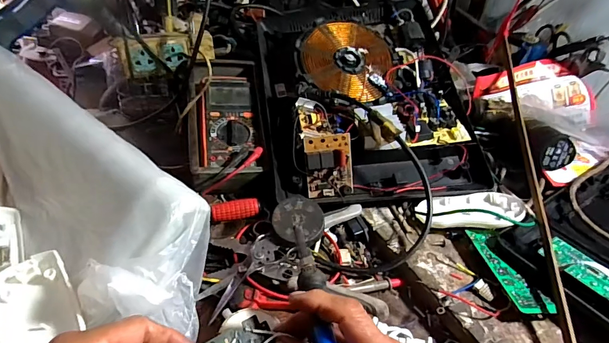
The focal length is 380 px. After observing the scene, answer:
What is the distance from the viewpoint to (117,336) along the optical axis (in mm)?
240

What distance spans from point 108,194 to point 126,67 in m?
0.289

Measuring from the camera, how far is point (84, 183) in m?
0.349

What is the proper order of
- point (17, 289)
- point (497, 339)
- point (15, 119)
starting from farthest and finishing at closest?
point (15, 119)
point (497, 339)
point (17, 289)

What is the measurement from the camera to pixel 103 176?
340 mm

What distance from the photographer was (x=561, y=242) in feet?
1.365

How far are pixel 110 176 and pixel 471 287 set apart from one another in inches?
14.37

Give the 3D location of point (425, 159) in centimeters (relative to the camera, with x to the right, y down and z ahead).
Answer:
(17.0, -1.7, 53.1)

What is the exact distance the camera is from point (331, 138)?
472mm

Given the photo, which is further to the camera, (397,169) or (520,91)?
(520,91)

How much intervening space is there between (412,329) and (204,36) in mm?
488

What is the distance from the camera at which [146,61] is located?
1.843 feet

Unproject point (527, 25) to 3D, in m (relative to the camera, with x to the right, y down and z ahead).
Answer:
(0.476, -0.310, 0.808)

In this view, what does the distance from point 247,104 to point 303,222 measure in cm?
22.4

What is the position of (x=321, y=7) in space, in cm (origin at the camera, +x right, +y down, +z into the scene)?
(3.3, -31.6, 74.2)

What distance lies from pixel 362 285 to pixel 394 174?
15.4 centimetres

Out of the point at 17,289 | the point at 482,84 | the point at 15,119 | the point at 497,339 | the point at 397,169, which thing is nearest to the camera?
the point at 17,289

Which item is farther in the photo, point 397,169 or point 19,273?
point 397,169

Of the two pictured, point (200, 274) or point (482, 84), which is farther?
point (482, 84)

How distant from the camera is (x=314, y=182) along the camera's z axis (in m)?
0.479

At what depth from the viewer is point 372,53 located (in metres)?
0.593

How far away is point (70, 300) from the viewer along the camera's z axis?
307 mm

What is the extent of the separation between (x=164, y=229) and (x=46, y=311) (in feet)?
0.360
